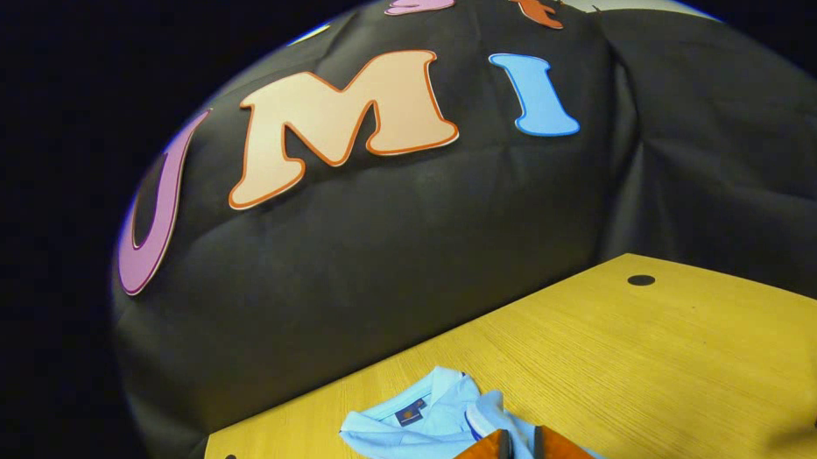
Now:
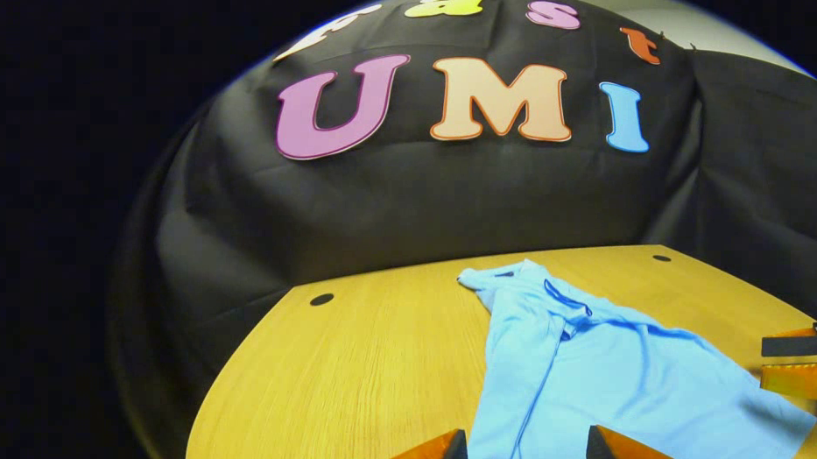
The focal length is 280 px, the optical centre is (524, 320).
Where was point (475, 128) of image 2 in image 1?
[294, 169]
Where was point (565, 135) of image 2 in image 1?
[448, 134]
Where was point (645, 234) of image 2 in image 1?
[604, 245]
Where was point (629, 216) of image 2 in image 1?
[578, 229]
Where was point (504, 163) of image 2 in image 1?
[361, 207]
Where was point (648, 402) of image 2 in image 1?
out of view
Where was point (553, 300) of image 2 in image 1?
out of view
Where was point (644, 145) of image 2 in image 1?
[572, 124]
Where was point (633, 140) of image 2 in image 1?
[555, 120]
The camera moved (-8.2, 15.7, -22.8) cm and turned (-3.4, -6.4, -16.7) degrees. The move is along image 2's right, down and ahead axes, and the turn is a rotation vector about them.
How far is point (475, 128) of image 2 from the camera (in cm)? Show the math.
In image 1: (294, 169)
Lens distortion: too large to triangulate
Depth by eye ≈ 45.6 cm
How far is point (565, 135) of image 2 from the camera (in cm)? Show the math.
In image 1: (448, 134)
Lens distortion: too large to triangulate
Depth by eye ≈ 52.2 cm
